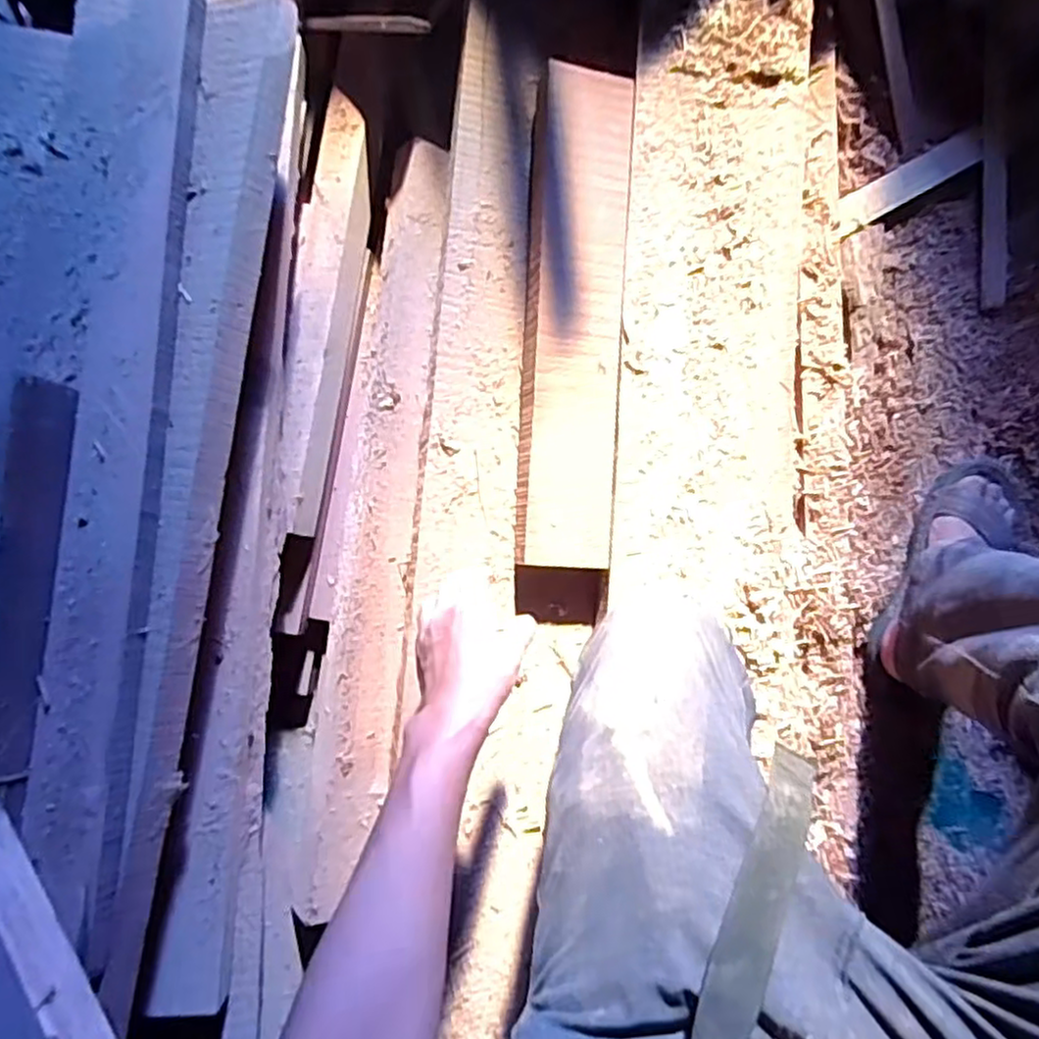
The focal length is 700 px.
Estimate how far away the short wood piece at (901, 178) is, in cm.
83.1
